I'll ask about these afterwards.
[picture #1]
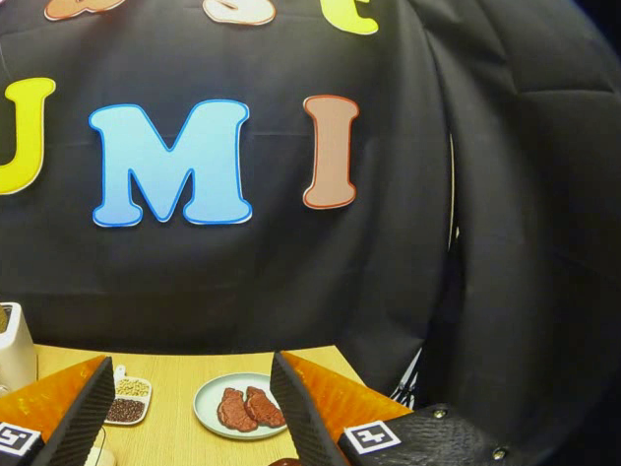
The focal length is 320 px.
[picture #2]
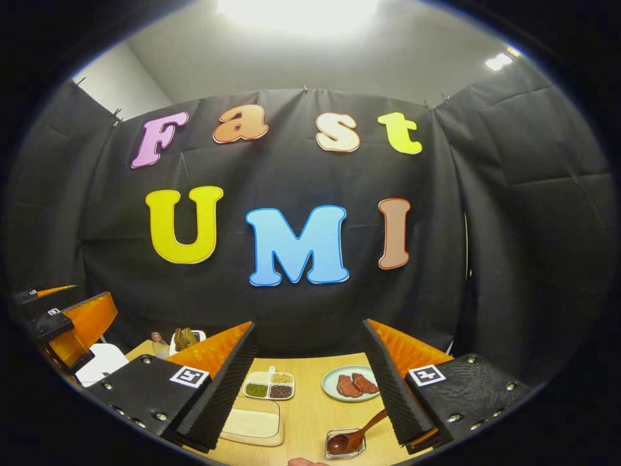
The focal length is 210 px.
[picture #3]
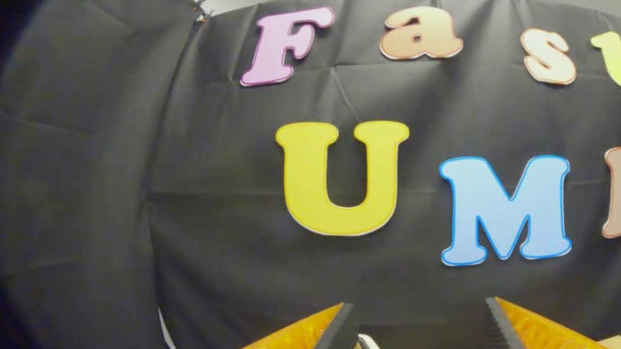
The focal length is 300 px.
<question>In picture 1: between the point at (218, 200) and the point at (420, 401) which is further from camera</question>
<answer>The point at (420, 401)</answer>
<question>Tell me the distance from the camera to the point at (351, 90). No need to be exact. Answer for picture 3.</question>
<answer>Approximately 64 cm</answer>
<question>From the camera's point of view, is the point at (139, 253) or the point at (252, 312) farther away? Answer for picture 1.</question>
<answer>The point at (252, 312)</answer>
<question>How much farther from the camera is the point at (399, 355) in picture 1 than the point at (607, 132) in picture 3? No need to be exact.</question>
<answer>46 cm</answer>
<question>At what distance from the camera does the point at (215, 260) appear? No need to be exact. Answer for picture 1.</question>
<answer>Approximately 66 cm</answer>
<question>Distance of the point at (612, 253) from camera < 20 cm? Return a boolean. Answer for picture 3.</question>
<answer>False</answer>
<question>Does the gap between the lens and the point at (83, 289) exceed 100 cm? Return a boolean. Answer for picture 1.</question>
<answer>False</answer>
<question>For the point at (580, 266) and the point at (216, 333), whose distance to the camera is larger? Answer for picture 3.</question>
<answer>The point at (216, 333)</answer>
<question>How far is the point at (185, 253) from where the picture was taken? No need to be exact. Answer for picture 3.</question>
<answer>Approximately 72 cm</answer>
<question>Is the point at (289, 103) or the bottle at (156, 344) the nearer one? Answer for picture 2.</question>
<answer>The bottle at (156, 344)</answer>
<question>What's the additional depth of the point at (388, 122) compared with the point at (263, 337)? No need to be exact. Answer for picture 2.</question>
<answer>Approximately 13 cm</answer>
